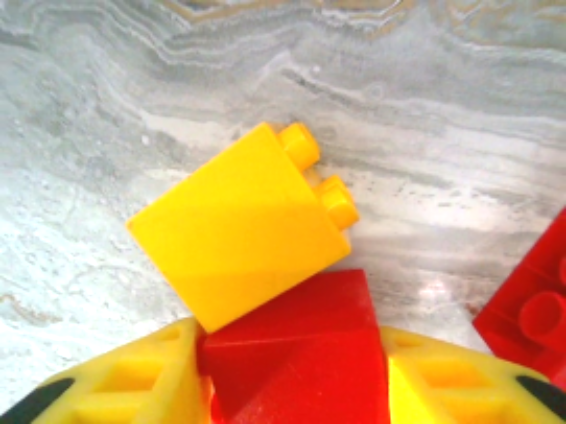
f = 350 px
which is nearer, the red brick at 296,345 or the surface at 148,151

The red brick at 296,345

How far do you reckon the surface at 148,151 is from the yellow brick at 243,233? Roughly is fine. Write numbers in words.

Fifty-one millimetres

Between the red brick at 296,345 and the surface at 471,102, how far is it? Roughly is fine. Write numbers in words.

Seventy-six millimetres

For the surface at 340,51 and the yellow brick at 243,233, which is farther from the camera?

The surface at 340,51

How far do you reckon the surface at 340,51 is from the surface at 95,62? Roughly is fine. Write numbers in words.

Sixty-nine millimetres

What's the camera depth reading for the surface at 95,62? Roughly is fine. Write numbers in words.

Ninety-eight millimetres

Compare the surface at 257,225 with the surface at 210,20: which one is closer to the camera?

The surface at 257,225

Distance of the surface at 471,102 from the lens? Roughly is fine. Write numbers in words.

Ninety millimetres

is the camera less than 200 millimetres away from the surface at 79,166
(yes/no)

Yes

